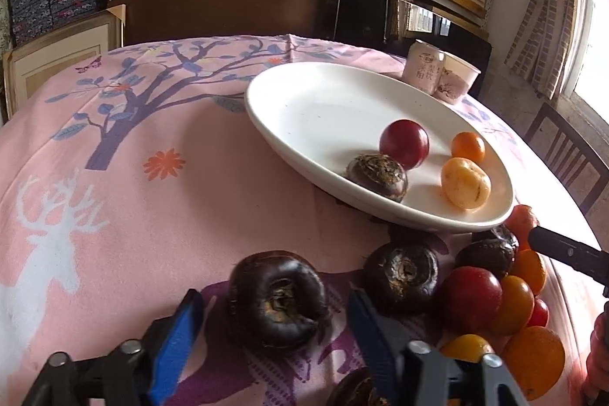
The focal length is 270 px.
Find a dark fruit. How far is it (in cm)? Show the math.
Position in the image: (277, 301)
Edge pixels: (277, 250), (277, 350)
Size in pixels = 350 - 250 = 100 px
Physical size ≈ 4.1 cm
Distance from the camera = focal length * physical size / size in pixels = 270 * 4.1 / 100 = 11.1 cm
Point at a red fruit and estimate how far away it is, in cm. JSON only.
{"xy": [403, 139], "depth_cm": 17.4}
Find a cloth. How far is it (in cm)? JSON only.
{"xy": [129, 187], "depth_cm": 16.6}
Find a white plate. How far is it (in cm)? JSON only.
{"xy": [318, 113], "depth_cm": 23.8}
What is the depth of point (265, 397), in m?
0.099
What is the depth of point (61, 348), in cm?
9.4
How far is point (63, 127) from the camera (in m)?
0.208
